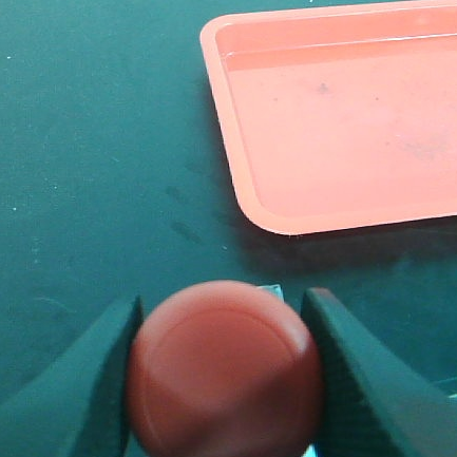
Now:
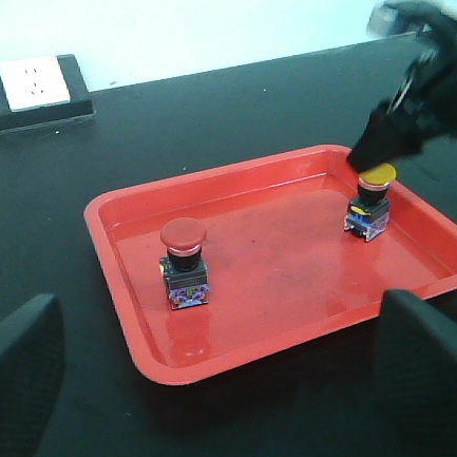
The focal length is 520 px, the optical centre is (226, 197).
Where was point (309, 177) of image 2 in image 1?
[456, 34]
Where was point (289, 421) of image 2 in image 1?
[383, 291]
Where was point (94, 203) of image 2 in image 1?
[211, 25]
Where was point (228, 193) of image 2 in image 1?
[358, 38]
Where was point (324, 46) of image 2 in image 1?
out of view
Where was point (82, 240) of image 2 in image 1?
[194, 64]
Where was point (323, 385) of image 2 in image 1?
[425, 264]
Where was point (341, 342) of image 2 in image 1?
[453, 226]
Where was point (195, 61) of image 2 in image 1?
out of view
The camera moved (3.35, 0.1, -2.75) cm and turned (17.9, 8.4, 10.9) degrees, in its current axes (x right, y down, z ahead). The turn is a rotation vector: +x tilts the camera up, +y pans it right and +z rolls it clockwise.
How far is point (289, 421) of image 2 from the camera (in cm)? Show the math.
Same point in image 1: (383, 291)
Lens distortion: small
With the camera's turn undone = (383, 291) rotated by (-17.9, -8.4, -10.9) degrees = (346, 439)
Disparity in x = 346 - 289 = 57 px
Pixels from centre = 346 - 226 = 120 px
Depth = (focal length × move right - pixels from centre × move ahead) / disparity = (520 × 3.35 - 120 × (-2.75)) / 57 = (1742 - (-330)) / 57 = 2072 / 57 = 36.4 cm
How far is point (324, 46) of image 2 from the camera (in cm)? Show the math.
Same point in image 1: out of view, so can't triangulate
Depth by eye ≈ 105.4 cm
